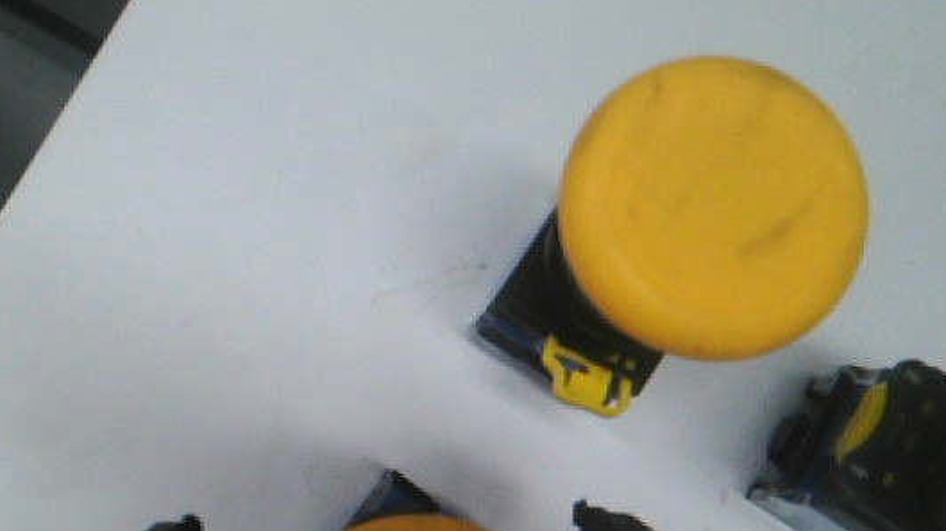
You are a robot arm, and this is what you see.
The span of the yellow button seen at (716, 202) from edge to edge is 3.8 centimetres.
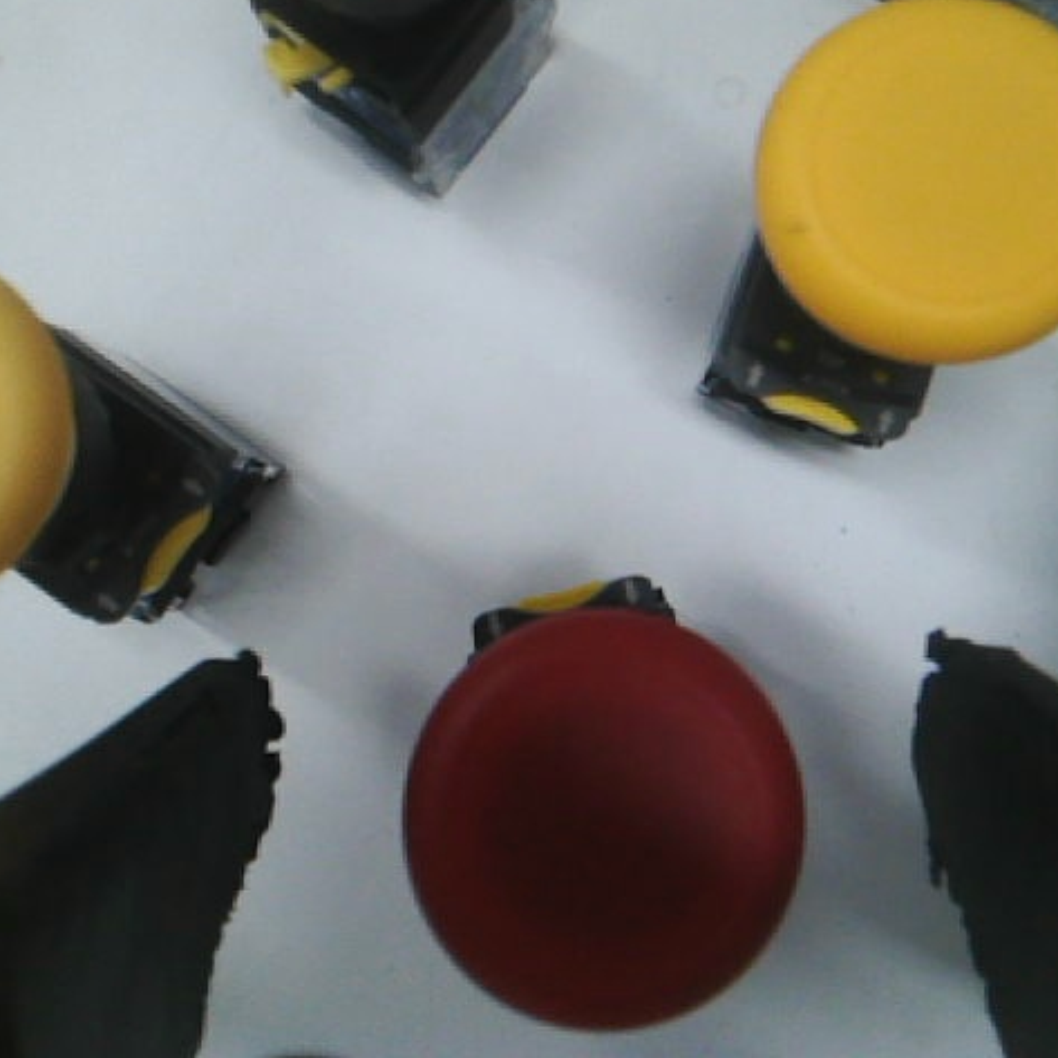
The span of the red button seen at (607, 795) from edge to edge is 3.8 centimetres.
